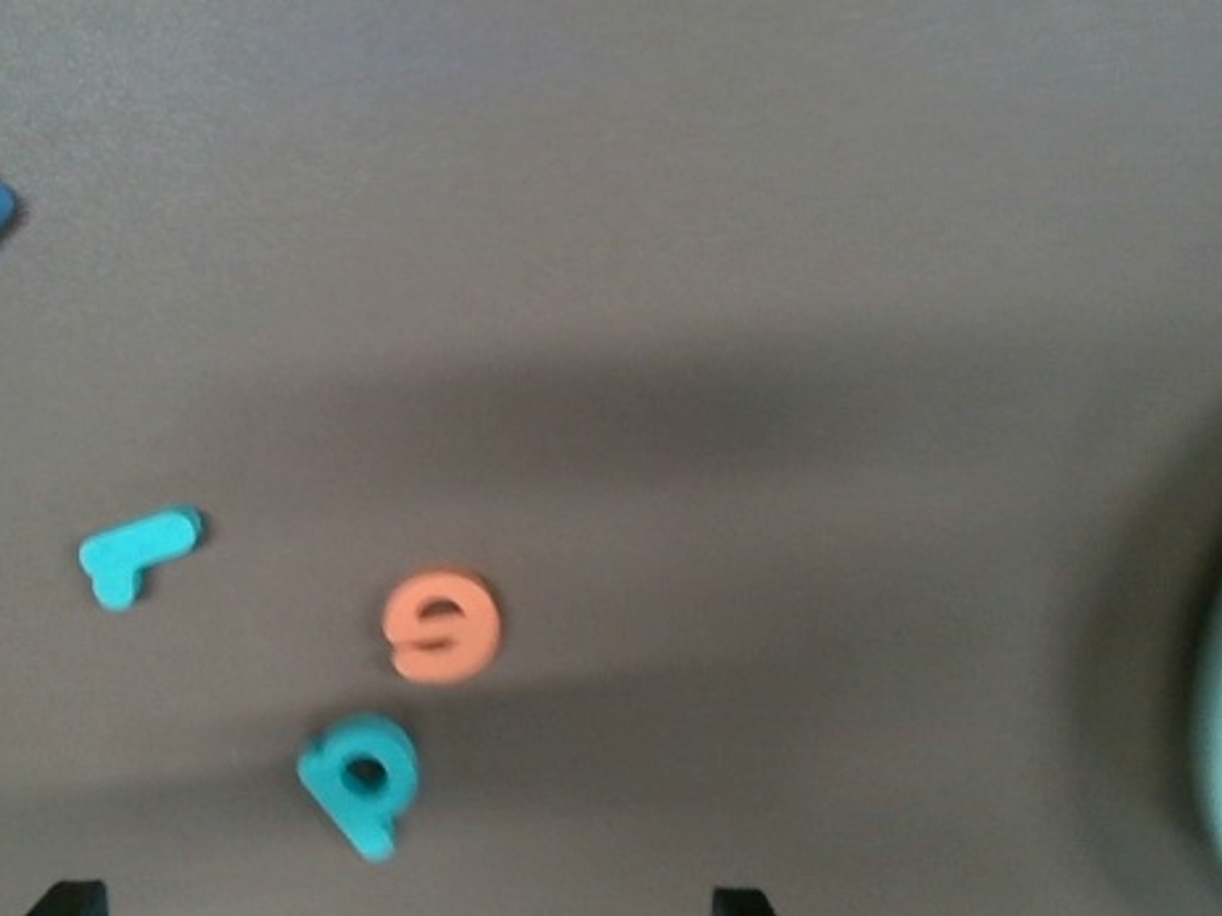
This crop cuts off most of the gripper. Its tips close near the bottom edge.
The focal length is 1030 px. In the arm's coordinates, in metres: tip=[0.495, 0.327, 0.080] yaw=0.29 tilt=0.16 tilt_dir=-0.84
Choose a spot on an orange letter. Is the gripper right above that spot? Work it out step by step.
Orange letter: pixel (442, 621)
Spot straight below the gripper: (413, 702)
Offset right in the picture ≈ 0.008 m
Offset up in the picture ≈ 0.022 m
Picture right, in the arm's axes = (cos(yaw), sin(yaw)) = (cos(0.29), sin(0.29)) = (0.958, 0.286)
Picture up, in the arm's axes = (-sin(yaw), cos(yaw)) = (-0.286, 0.958)
Move = offset right × picture right + offset up × picture up = 0.008 × (0.958, 0.286) + 0.022 × (-0.286, 0.958) = (0.001, 0.023) m
New position = tip + move = (0.495, 0.327) + (0.001, 0.023) = (0.496, 0.350) m
Length of the move = √(0.001² + 0.023²) = 0.023 m
Lined up (within 0.02 m)? 0.023 ≥ 0.02, so no
